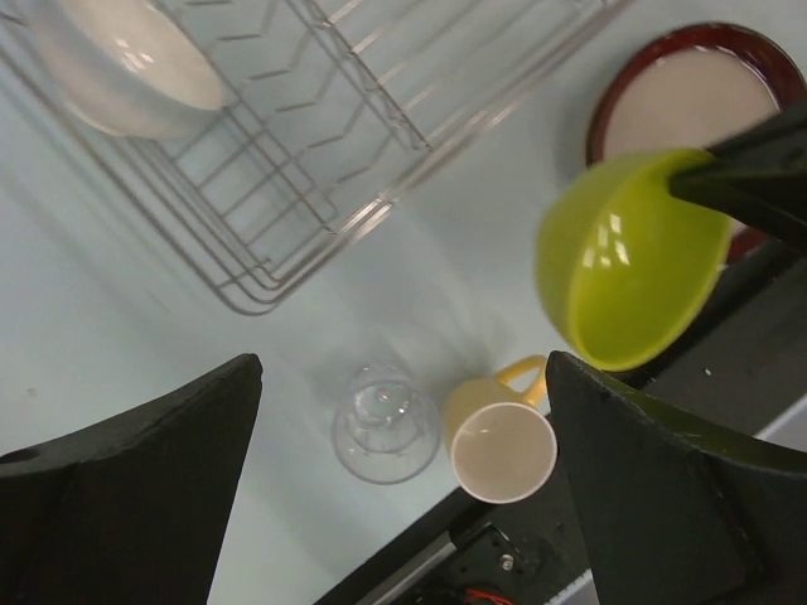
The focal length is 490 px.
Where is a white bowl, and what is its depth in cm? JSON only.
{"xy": [130, 74], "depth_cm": 28.9}
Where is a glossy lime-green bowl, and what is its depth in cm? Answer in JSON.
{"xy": [632, 257], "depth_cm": 28.0}
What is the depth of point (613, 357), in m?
0.251
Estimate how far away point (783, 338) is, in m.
0.475
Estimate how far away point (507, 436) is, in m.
0.425
